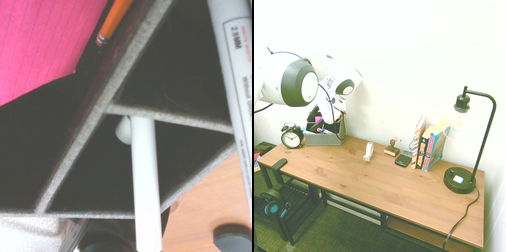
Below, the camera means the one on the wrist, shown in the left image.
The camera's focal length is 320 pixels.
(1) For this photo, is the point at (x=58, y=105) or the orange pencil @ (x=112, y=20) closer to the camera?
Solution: orange pencil @ (x=112, y=20)
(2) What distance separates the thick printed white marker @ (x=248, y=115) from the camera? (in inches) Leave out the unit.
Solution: 5.2
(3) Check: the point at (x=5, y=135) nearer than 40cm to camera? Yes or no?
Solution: Yes.
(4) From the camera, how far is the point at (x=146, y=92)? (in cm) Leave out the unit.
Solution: 12.4
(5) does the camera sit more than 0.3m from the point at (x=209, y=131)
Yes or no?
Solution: No.
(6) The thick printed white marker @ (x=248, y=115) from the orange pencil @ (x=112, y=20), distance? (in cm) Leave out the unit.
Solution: 8.4
